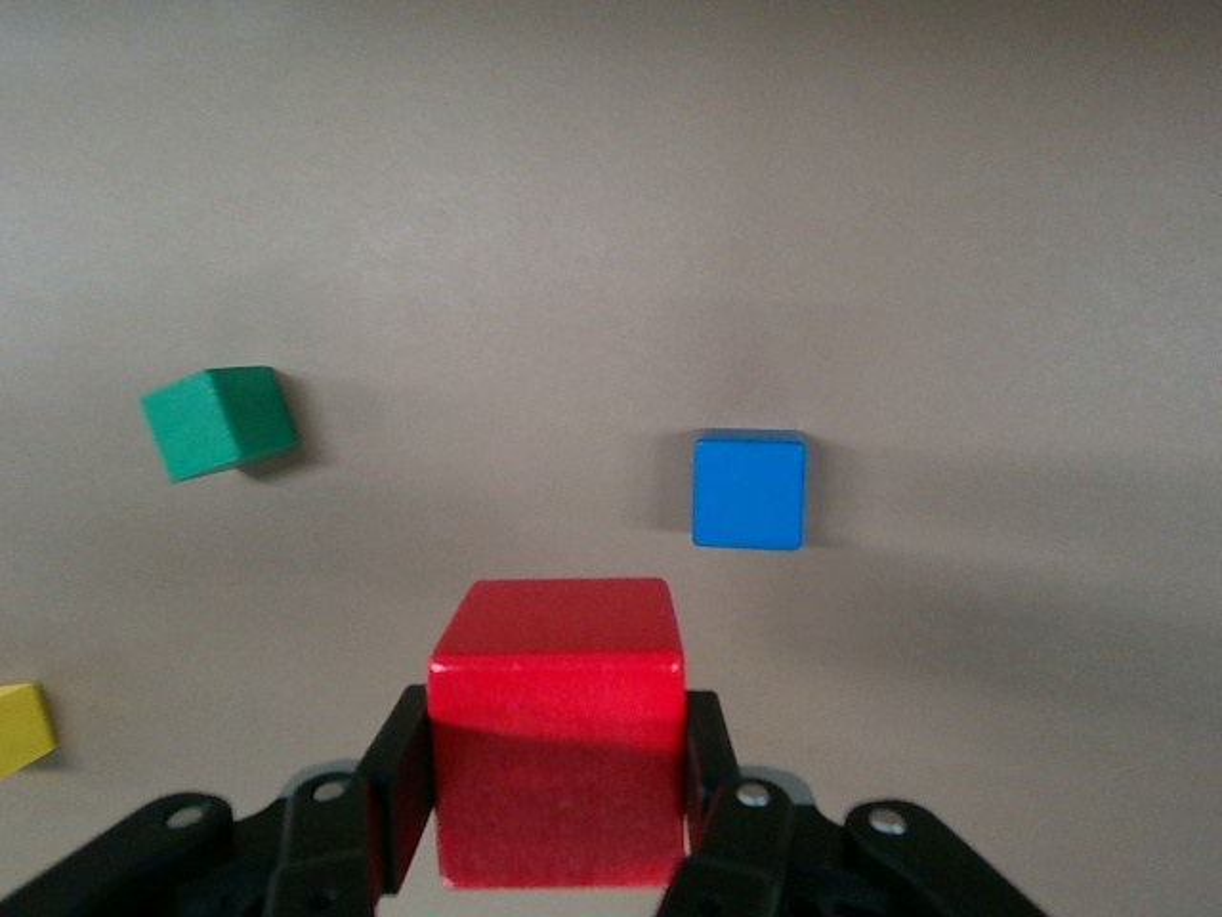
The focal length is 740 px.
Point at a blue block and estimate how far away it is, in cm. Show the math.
Pixel: (749, 472)
Endpoints: (694, 488), (803, 491)
Size in pixels = √((803 − 694)² + (491 − 488)²) = 109 px
Real size ≈ 4.8 cm
Depth = focal length × real size / size in pixels = 740 × 4.8 / 109 = 32.6 cm
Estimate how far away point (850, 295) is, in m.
0.355
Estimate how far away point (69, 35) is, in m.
0.422
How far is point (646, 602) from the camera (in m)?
0.176
